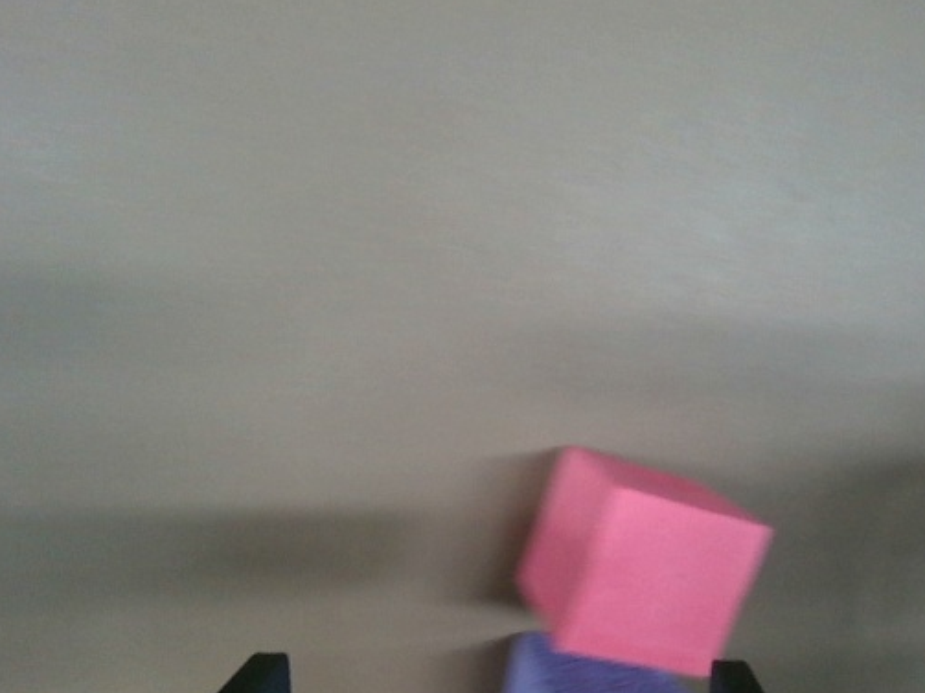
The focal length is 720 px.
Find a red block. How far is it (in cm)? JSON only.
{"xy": [640, 565], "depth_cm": 22.7}
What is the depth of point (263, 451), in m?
0.254
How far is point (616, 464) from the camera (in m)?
0.273
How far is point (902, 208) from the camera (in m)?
0.294
